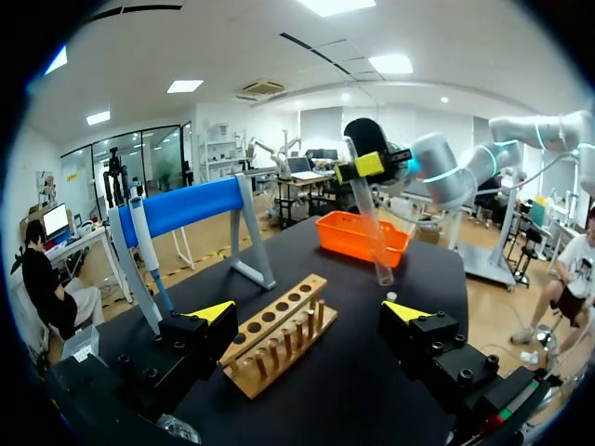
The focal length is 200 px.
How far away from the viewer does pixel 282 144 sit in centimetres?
554.7

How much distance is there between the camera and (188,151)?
4552 mm

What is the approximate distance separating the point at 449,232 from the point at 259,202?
12.104 feet

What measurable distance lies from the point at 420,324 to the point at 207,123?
5229mm

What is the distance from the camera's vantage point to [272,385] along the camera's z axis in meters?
0.240

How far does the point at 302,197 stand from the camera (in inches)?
122.52

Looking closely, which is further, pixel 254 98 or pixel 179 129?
pixel 179 129

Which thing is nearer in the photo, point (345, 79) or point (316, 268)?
point (316, 268)

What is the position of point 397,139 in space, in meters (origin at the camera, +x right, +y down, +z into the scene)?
(2.264, -2.348, 4.231)

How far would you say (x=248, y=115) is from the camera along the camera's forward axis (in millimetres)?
4532

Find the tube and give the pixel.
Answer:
[369, 218]

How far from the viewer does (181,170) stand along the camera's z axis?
467.4 cm

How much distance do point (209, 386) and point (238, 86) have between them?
452.5 cm

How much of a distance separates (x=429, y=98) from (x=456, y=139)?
49.69 inches

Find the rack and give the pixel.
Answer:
(279, 330)

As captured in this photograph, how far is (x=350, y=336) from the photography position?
1.096ft

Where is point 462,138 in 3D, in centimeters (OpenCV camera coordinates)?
(370.4, -225.0, 324.0)

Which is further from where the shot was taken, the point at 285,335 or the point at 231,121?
the point at 231,121

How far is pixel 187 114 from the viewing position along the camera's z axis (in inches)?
149.76
